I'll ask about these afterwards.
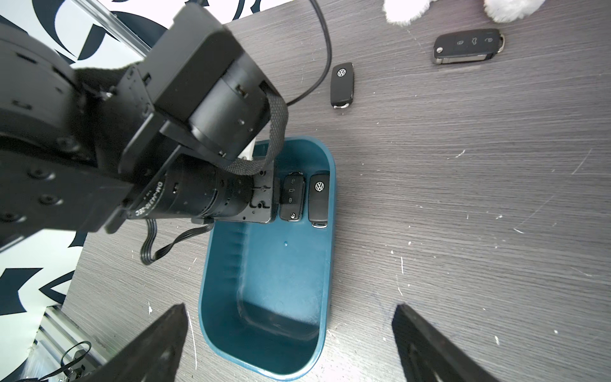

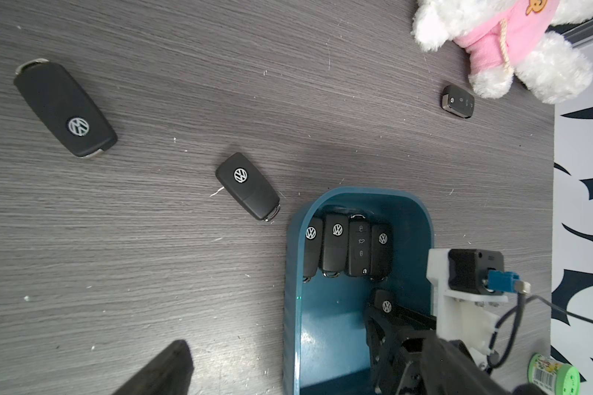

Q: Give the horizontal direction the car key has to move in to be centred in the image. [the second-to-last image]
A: left
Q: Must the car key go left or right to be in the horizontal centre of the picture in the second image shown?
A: right
